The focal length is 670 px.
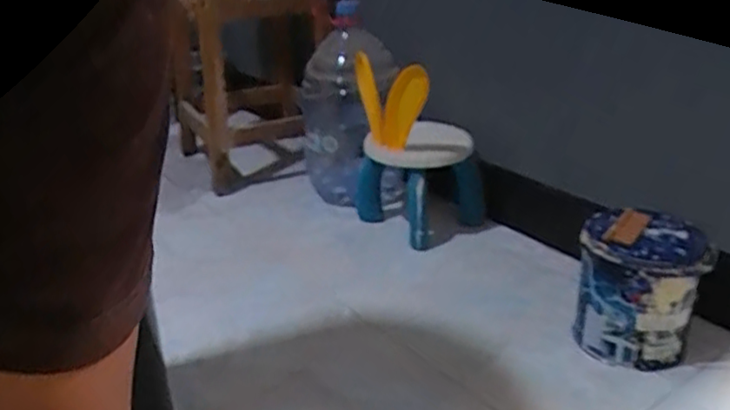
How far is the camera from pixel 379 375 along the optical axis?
1.091 m

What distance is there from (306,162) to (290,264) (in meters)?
0.316

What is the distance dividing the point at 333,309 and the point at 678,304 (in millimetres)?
652

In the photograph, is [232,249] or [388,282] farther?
[232,249]

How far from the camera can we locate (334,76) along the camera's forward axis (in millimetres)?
1614

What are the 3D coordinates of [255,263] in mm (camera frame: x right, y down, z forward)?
(-266, 142, 1621)

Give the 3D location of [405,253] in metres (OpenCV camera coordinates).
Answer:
(0.089, 0.106, 1.472)

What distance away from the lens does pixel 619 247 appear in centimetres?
103.3

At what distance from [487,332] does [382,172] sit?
0.483m

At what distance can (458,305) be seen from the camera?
53.34 inches

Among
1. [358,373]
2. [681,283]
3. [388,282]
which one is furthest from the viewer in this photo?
[388,282]

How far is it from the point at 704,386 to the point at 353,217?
2.756 feet

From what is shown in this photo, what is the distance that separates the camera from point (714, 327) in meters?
1.192

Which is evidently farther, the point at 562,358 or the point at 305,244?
the point at 305,244

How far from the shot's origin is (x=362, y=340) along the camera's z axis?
1163 millimetres

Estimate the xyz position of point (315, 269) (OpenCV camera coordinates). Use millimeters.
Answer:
(-115, 149, 1540)

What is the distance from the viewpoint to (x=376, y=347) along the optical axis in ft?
3.768

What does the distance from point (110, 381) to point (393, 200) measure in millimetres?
1334

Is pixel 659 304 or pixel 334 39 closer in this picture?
pixel 659 304

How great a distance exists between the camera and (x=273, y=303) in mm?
1439

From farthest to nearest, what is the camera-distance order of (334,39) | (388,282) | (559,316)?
(334,39), (388,282), (559,316)

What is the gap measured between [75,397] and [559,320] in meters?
1.062

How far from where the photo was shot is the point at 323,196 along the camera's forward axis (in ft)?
5.656
